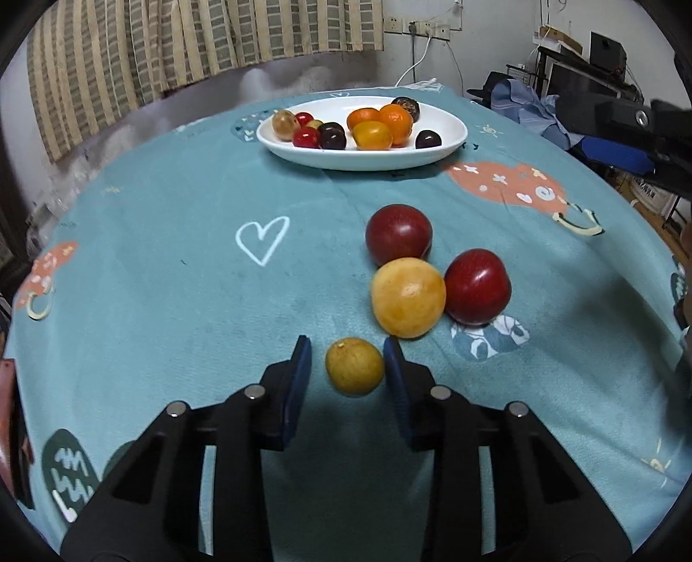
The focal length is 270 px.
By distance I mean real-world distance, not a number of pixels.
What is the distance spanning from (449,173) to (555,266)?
140mm

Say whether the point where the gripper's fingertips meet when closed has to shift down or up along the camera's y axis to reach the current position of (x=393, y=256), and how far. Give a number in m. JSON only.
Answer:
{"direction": "up", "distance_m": 0.045}

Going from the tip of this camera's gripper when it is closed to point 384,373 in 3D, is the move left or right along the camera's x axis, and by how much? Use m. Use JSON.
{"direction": "right", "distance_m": 0.018}

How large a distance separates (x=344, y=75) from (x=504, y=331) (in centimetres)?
112.3

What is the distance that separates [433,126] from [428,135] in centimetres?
9.8

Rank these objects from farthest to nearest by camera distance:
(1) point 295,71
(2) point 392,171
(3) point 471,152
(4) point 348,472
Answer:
(1) point 295,71
(3) point 471,152
(2) point 392,171
(4) point 348,472

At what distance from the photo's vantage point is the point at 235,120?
1.277 ft

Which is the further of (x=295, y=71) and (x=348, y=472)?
(x=295, y=71)

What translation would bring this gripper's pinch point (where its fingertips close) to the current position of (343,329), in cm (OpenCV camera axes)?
(-0.1, -0.6, 0.6)

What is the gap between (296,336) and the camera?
0.14 meters

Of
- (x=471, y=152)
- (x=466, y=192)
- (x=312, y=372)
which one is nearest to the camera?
(x=312, y=372)

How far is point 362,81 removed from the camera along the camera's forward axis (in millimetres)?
899

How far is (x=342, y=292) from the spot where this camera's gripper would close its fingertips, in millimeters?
33

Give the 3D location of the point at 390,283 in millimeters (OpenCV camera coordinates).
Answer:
(20, 4, 120)

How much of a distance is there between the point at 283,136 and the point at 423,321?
281 mm

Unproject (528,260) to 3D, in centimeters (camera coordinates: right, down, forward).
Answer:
(13.1, -1.0, 15.9)

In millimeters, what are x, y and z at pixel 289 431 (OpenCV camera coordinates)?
(-18, 49, 72)

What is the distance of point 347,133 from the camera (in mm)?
311

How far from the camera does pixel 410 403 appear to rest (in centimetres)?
7.5

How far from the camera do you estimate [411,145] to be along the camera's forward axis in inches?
11.02

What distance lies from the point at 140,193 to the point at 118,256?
12.8 centimetres

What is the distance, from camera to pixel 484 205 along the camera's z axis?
20.3 centimetres

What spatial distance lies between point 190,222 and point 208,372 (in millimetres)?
148

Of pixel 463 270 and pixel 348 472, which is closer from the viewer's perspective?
pixel 348 472

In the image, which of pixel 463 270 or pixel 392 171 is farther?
pixel 392 171

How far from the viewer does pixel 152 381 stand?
11.5 cm

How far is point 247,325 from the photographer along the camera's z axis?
141 millimetres
